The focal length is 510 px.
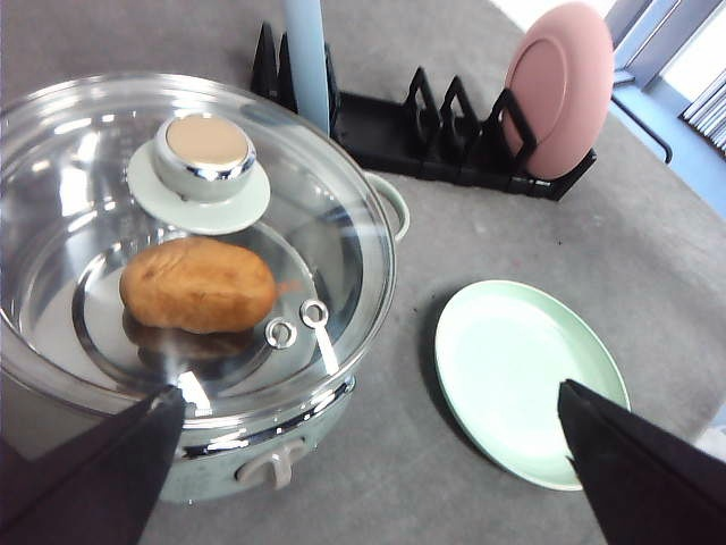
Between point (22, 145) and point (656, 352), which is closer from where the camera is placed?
point (22, 145)

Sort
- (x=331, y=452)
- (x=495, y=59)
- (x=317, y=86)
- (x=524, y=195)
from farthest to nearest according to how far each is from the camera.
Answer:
1. (x=495, y=59)
2. (x=524, y=195)
3. (x=317, y=86)
4. (x=331, y=452)

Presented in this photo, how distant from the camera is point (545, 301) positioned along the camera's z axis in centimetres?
53.8

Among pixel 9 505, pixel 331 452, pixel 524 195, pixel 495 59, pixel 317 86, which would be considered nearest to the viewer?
pixel 9 505

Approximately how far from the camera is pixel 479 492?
0.412 metres

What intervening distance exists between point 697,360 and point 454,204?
336 millimetres

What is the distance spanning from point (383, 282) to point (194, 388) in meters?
0.142

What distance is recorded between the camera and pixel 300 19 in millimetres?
430

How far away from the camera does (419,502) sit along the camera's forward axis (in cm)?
38.9

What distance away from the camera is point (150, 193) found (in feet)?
0.845

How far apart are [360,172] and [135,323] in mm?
188

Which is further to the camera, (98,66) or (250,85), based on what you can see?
(250,85)

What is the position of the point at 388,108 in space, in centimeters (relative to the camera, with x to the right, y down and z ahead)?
(1.4, -21.0, 66.5)

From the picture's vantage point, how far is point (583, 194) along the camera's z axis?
2.410 ft

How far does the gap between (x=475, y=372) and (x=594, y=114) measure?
300 mm

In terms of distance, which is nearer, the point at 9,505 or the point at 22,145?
the point at 9,505

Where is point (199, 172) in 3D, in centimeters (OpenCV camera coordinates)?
(-8.5, -4.7, 24.5)

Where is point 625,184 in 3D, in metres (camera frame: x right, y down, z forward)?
(0.380, -0.134, 0.795)

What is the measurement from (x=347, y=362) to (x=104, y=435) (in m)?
0.192

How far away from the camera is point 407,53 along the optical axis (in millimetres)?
796

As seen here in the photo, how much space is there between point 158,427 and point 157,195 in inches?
7.27

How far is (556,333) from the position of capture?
0.534 m

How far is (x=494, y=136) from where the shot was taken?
27.34 inches
